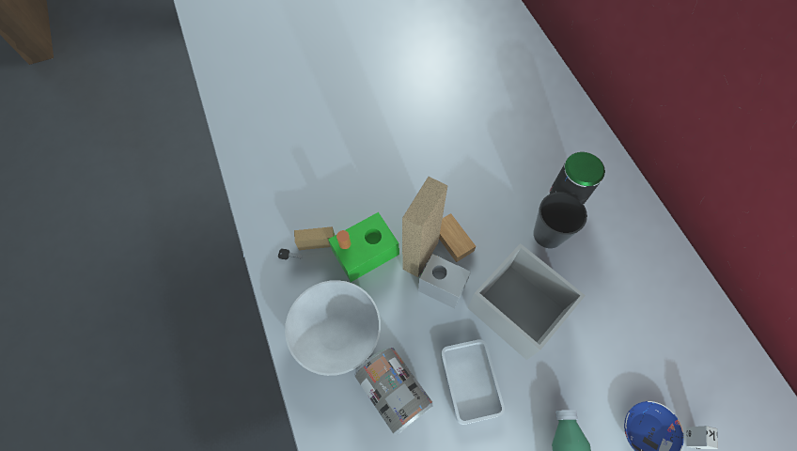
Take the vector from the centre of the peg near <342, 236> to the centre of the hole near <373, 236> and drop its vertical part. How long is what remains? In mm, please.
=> 49
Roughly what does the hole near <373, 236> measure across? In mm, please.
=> 29
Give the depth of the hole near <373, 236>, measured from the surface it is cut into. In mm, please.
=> 17
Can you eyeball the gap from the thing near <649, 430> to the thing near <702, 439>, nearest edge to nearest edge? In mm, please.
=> 16
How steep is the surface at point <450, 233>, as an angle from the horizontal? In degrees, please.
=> 0
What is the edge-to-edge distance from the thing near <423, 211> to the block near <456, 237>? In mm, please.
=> 6
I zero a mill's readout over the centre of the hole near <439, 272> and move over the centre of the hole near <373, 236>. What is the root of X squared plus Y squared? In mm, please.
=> 131
